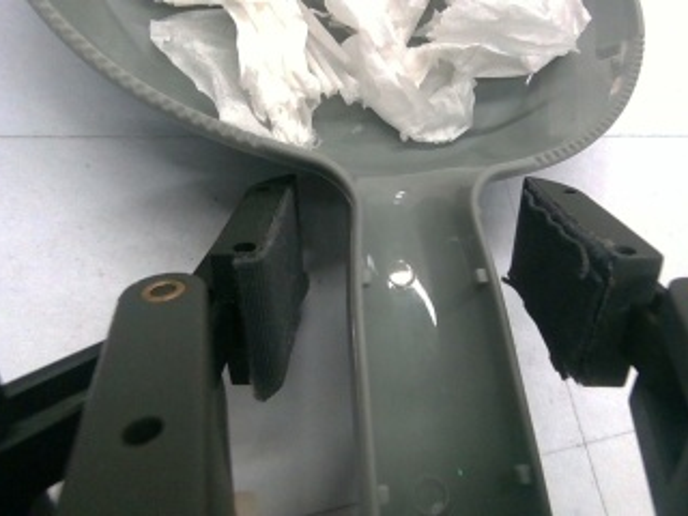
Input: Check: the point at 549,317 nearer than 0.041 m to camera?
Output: no
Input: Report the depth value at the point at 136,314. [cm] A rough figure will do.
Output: It's roughly 6 cm from the lens.
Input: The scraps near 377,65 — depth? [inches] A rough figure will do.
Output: 4 in.
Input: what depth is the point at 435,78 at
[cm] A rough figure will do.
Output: The point at 435,78 sits about 12 cm away.
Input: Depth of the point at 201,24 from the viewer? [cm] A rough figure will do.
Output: The camera is 11 cm from the point at 201,24.
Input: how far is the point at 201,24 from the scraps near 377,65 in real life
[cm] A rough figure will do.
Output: About 4 cm apart.
